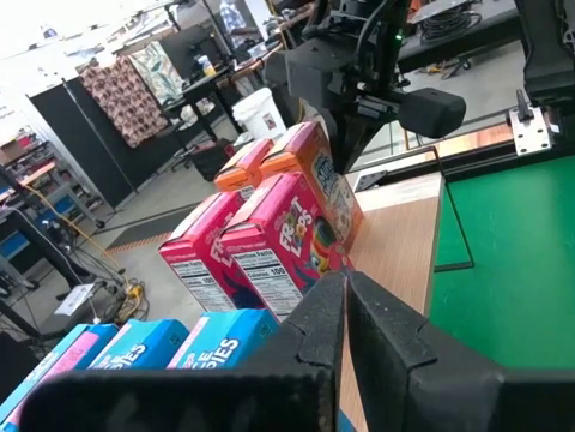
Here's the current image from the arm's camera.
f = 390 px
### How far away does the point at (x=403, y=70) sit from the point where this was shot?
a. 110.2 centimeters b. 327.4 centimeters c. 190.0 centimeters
a. 110.2 centimeters

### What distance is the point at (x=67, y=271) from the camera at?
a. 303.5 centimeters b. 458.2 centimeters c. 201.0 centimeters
a. 303.5 centimeters

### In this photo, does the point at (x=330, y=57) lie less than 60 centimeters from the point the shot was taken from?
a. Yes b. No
a. Yes

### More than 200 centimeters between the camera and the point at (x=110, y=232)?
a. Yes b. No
a. Yes

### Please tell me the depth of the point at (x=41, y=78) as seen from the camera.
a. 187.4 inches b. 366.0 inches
a. 187.4 inches

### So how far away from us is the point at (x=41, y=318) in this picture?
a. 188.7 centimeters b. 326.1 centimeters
b. 326.1 centimeters

